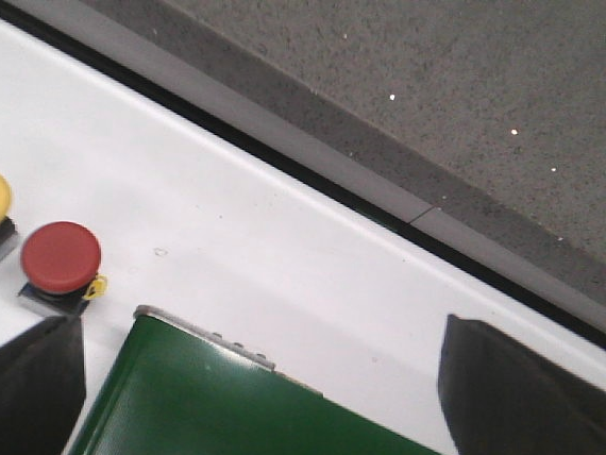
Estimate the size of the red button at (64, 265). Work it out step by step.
True size ≈ 3.7 cm
Opposite edges: (45, 225), (76, 288)
Apparent size = √((76 - 45)² + (288 - 225)²) = 70 px
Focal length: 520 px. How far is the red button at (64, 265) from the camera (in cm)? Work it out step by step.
Distance = focal length · true size / apparent size = 520 · 3.7 / 70 = 27.5 cm
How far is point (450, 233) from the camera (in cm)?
44.4
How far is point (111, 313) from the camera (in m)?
0.329
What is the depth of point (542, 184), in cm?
41.3
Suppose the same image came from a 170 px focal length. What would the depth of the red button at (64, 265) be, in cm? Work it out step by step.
Distance = focal length · true size / apparent size = 170 · 3.7 / 70 = 9.0 cm
